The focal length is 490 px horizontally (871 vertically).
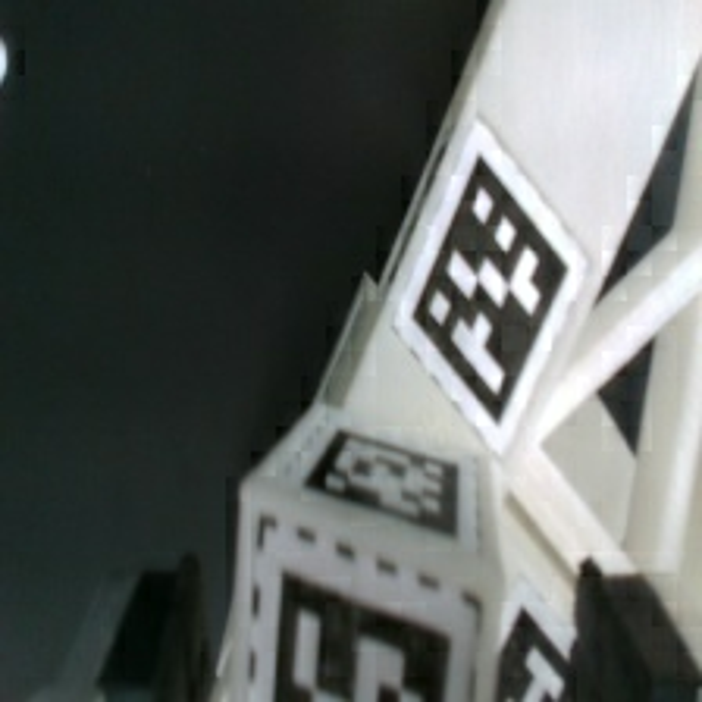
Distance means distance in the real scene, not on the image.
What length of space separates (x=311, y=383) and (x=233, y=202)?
4.8 centimetres

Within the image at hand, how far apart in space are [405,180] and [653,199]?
0.091 metres

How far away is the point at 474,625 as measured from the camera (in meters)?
0.052

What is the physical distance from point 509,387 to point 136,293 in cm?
15.0

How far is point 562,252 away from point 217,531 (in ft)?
0.500

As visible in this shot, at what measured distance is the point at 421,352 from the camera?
8.7 centimetres

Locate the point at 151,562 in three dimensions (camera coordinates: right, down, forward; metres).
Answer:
(-0.082, 0.049, 0.199)

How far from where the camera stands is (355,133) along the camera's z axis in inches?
7.16

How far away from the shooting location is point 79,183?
0.606 feet

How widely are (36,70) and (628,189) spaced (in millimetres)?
194

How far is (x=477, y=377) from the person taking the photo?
0.087 m

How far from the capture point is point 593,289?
8.6cm

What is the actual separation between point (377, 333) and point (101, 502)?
6.12 inches

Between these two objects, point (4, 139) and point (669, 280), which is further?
point (4, 139)

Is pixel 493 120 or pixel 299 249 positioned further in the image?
pixel 299 249

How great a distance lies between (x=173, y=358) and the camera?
0.191 metres

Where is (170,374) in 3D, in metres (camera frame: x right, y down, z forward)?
(-0.071, 0.006, 0.191)

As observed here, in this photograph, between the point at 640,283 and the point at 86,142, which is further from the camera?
the point at 86,142

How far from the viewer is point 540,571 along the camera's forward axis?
93mm

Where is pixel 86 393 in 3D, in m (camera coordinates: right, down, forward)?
(-0.104, 0.010, 0.192)

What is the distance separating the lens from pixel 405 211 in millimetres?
184
